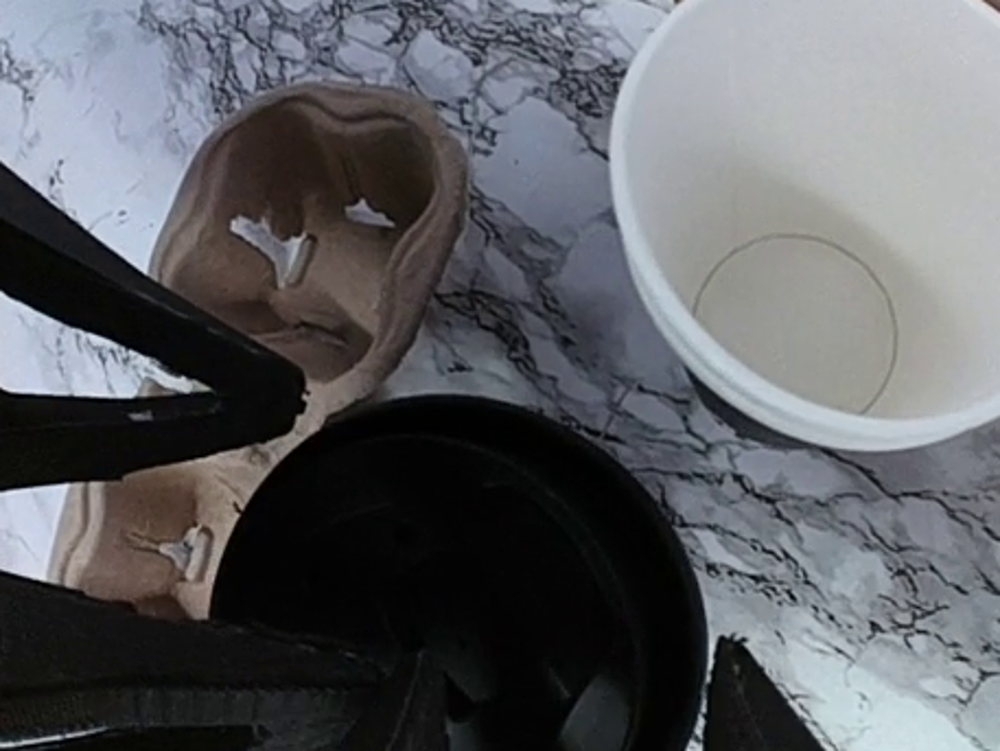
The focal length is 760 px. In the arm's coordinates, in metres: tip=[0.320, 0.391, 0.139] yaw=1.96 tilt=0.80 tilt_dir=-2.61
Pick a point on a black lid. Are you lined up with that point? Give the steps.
Black lid: pixel (460, 528)
Going straight down, the gripper lands at: (579, 679)
Gap right in the image ≈ -0.018 m
Gap up in the image ≈ 0.022 m
Image right, in the arm's axes = (cos(yaw), sin(yaw)) = (cos(1.96), sin(1.96)) = (-0.379, 0.925)
Image up, in the arm's axes = (-sin(yaw), cos(yaw)) = (-0.925, -0.379)
Move = gap right * image right + gap up * image up = -0.018 * (-0.379, 0.925) + 0.022 * (-0.925, -0.379) = (-0.014, -0.025) m
Target = tip + move = (0.320, 0.391) + (-0.014, -0.025) = (0.306, 0.366) m
Length of the move = sqrt((-0.014)^2 + (-0.025)^2) = 0.029 m
Lined up (within 0.02 m)? 0.029 >= 0.02, so no
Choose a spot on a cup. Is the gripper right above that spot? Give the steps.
Cup: pixel (858, 176)
Going straight down, the gripper lands at: (579, 679)
Gap right in the image ≈ 0.066 m
Gap up in the image ≈ 0.107 m
Image right, in the arm's axes = (cos(yaw), sin(yaw)) = (cos(1.96), sin(1.96)) = (-0.379, 0.925)
Image up, in the arm's axes = (-sin(yaw), cos(yaw)) = (-0.925, -0.379)
Move = gap right * image right + gap up * image up = 0.066 * (-0.379, 0.925) + 0.107 * (-0.925, -0.379) = (-0.124, 0.020) m
Target = tip + move = (0.320, 0.391) + (-0.124, 0.020) = (0.196, 0.411) m
Length of the move = sqrt((-0.124)^2 + 0.020^2) = 0.126 m
Lined up (within 0.02 m)? 0.126 >= 0.02, so no
